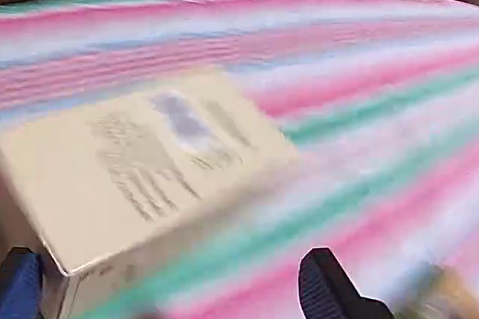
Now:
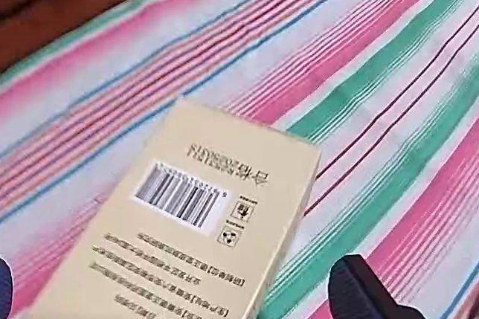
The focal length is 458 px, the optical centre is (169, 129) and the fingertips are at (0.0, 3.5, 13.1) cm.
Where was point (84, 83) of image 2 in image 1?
[111, 36]
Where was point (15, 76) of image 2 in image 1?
[51, 8]
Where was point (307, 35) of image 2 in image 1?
[301, 74]
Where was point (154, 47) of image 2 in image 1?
[176, 33]
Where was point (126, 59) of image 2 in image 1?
[151, 32]
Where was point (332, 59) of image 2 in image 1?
[314, 98]
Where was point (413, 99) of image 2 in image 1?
[370, 151]
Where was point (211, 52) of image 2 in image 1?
[221, 55]
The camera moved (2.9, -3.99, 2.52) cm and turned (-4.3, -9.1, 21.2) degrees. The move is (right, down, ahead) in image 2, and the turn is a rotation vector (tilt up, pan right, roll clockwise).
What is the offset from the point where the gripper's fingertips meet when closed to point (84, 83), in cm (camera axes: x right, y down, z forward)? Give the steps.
In image 1: (111, 36)
Lens distortion: small
With the camera's turn undone = (111, 36) rotated by (4.3, 9.1, -21.2) degrees = (146, 16)
Shift in y = 16 - 83 = -67 px
Pixels from centre = 16 - 129 = -113 px
Depth = (focal length * move down - pixels from centre * move ahead) / shift = (458 * (-3.99) - (-113) * 2.52) / (-67) = (-1827.42 - (-284.76)) / (-67) = -1542.66 / (-67) = 23.0 cm
Right of the camera = (x - centre x) * depth / focal length = (84 - 169) * 23.0 / 458 = -4.3 cm
Down from the camera = (y - centre y) * depth / focal length = (83 - 129) * 23.0 / 458 = -2.3 cm
From the fingertips = (right, down, depth) - fingertips = (-4.3, -2.3, 23.0) - (0.0, 3.5, 13.1) = (-4.3, -5.8, 9.9) cm
Would the fingertips close on that exact spot? no
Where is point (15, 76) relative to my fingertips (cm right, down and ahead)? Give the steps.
In image 1: (51, 8)
Lens distortion: small
With the camera's turn undone = (51, 8) rotated by (4.3, 9.1, -21.2) degrees = (82, 13)
Shift in x = 82 - 15 = 67 px
Pixels from centre = 82 - 169 = -87 px
Depth = (focal length * move right - pixels from centre * move ahead) / shift = (458 * 2.9 - (-87) * 2.52) / 67 = (1328.2 - (-219.24)) / 67 = 1547.44 / 67 = 23.1 cm
Right of the camera: about -8.1 cm
Down from the camera: about -2.8 cm
From the fingertips = (right, down, depth) - fingertips = (-8.1, -2.8, 23.1) - (0.0, 3.5, 13.1) = (-8.1, -6.3, 10.0) cm
Would the fingertips close on that exact spot? no
